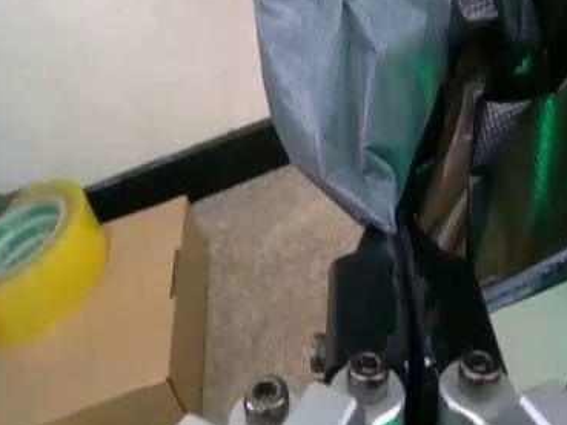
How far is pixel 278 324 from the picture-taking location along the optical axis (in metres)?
0.45

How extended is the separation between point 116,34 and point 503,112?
1.534 ft

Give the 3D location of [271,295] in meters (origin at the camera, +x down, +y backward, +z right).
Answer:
(0.059, -0.471, -0.010)

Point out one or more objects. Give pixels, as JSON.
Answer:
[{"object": "bag", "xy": [550, 83]}]

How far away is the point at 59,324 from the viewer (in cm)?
43.4

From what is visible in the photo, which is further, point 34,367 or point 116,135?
point 116,135

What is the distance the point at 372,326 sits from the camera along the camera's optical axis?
103 mm

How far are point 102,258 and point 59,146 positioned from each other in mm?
156

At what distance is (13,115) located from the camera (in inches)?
21.88

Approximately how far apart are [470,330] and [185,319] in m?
0.35

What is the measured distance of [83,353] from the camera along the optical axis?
1.325ft

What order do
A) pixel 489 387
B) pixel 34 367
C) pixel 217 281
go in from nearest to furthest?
pixel 489 387
pixel 34 367
pixel 217 281

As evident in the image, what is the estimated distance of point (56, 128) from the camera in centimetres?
56.4

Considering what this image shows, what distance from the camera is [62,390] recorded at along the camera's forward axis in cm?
38.6

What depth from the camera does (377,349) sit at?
0.10m

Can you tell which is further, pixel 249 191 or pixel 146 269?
pixel 249 191

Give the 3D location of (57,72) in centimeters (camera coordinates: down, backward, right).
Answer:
(-10.5, -53.9, -22.5)

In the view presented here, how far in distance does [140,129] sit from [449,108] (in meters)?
0.48
